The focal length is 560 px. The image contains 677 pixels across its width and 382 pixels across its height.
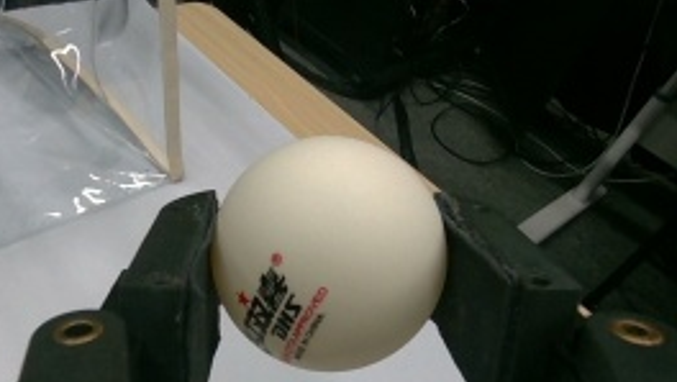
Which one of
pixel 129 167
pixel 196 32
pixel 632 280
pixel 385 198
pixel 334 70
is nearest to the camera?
pixel 385 198

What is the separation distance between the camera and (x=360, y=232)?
8.2cm

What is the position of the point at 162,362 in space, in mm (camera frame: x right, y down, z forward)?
(-23, 22, 70)

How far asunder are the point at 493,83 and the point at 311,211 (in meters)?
1.89

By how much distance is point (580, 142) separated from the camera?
183.6 centimetres

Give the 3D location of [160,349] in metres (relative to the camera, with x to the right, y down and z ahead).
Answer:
(-0.023, 0.021, 0.070)

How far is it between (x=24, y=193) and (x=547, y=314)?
1.194 ft

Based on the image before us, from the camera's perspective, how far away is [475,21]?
1.94 meters

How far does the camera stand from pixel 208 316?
83mm

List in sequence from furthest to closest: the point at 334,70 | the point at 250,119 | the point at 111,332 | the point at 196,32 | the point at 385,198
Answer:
the point at 334,70 > the point at 196,32 > the point at 250,119 > the point at 385,198 > the point at 111,332

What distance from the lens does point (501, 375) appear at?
0.254 ft

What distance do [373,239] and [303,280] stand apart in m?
0.01

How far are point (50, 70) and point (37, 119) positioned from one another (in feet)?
0.22

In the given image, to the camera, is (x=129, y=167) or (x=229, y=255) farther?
(x=129, y=167)

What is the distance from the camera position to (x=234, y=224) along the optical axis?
8.7cm

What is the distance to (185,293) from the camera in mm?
69

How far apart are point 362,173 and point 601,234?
1662mm

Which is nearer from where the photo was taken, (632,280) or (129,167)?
(129,167)

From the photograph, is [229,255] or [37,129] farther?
[37,129]

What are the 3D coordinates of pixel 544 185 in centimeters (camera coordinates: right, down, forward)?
(59.3, -1.4, 169.1)

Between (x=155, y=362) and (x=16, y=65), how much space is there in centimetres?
46.3

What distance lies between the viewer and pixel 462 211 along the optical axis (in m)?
0.10

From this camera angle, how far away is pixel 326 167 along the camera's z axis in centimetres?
8.7
